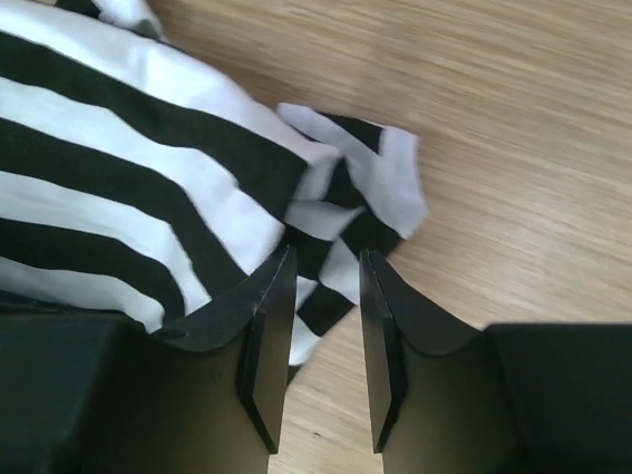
Q: I need the approach-axis distance from the fingertips to the striped cloth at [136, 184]. (in mm) A rough figure will do. Tell me briefly.
A: 29 millimeters.
Q: Find the left/right offset of the striped cloth relative to the tips of the gripper. (in mm) A rough figure will do. Tell me briefly.
A: Close to 71 millimeters left.
